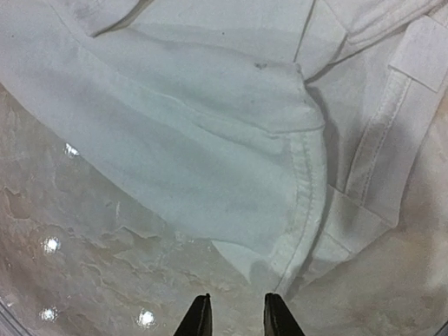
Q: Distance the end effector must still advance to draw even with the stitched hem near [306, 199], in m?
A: Approximately 0.046m
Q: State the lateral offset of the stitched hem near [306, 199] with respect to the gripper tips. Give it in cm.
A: 3.2cm to the right
